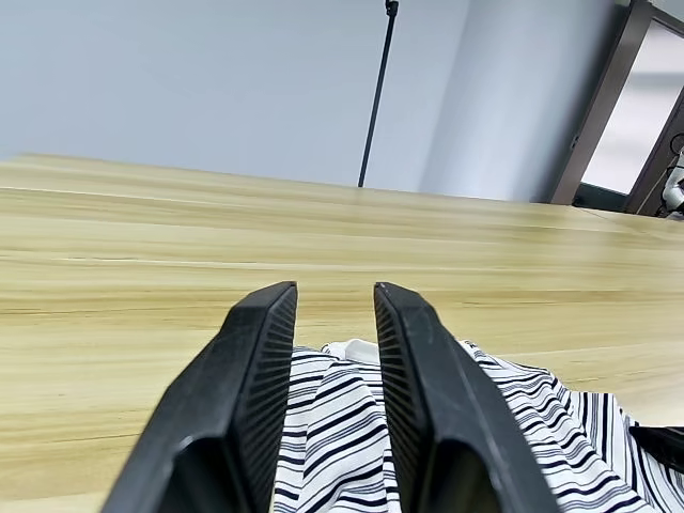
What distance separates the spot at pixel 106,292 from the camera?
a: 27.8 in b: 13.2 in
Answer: b
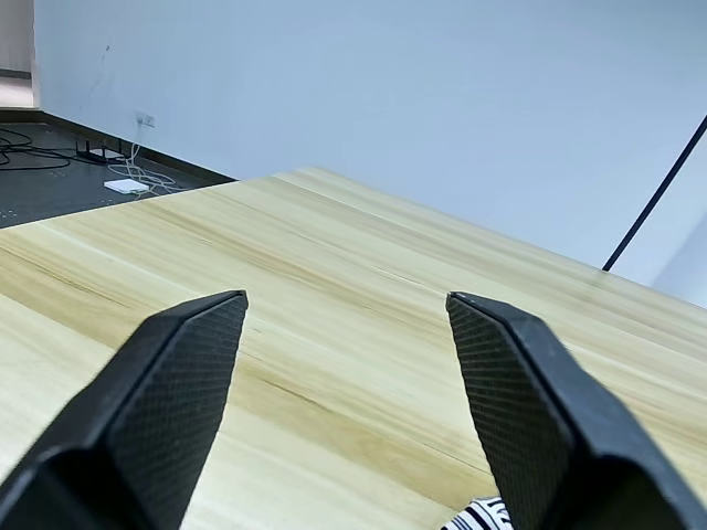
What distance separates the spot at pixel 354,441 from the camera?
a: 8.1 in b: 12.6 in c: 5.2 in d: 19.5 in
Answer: a
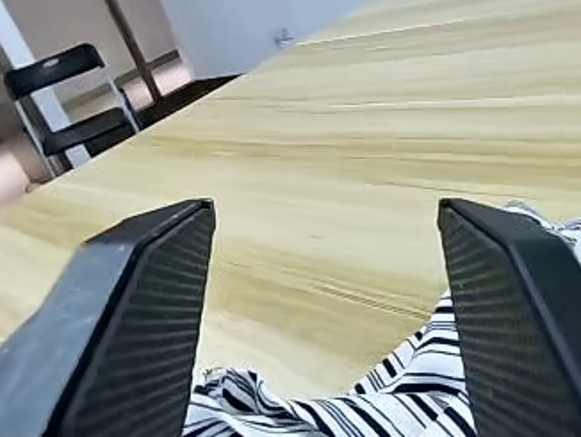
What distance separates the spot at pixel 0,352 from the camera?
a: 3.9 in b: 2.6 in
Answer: b
